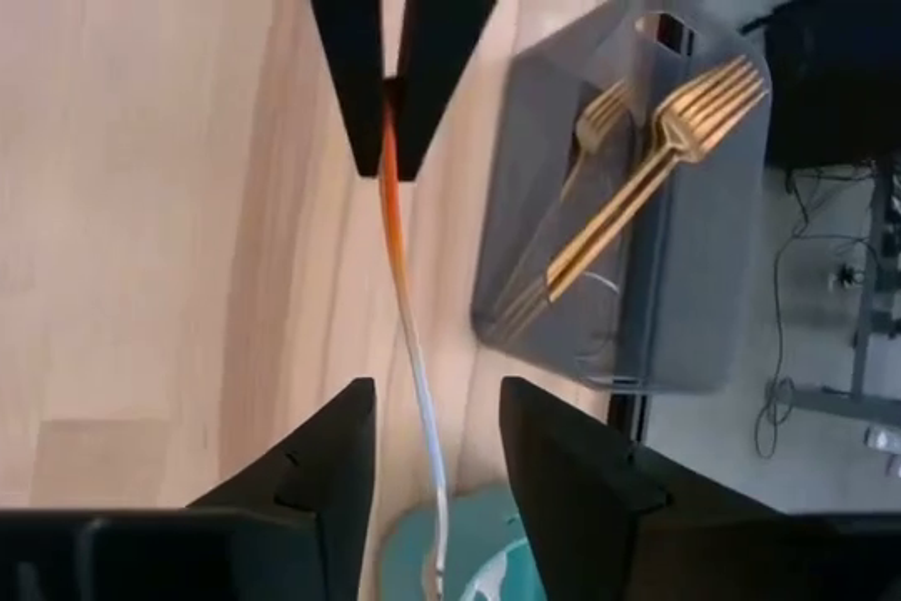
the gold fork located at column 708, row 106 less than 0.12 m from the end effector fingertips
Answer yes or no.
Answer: no
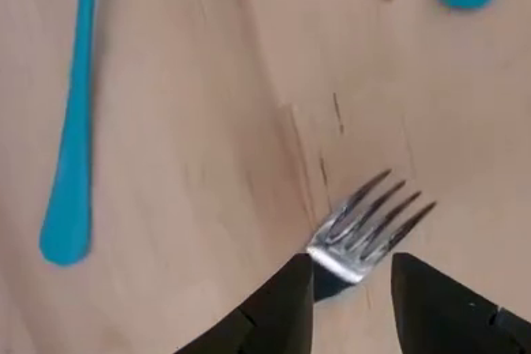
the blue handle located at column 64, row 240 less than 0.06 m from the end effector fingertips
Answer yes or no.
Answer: no
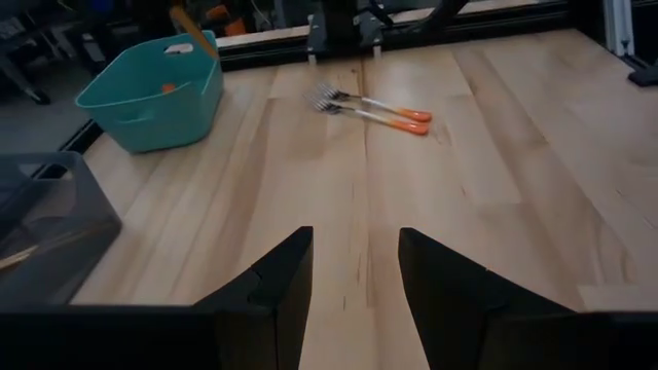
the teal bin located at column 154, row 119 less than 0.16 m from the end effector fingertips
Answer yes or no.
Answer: no
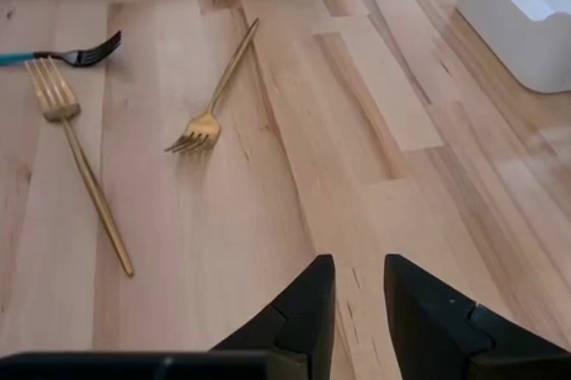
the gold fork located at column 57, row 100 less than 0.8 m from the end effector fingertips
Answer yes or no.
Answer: yes
